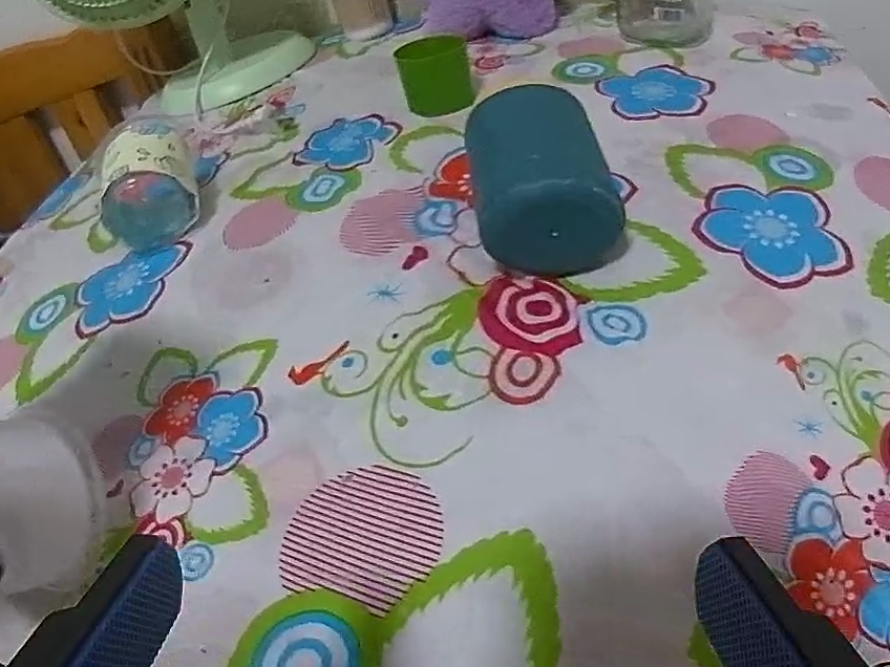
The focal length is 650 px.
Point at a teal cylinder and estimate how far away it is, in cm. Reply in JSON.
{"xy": [543, 185], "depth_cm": 25.4}
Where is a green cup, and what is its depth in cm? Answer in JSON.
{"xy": [435, 74], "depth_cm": 41.3}
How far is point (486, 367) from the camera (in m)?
0.26
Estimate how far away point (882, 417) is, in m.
0.20
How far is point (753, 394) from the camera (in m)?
0.22
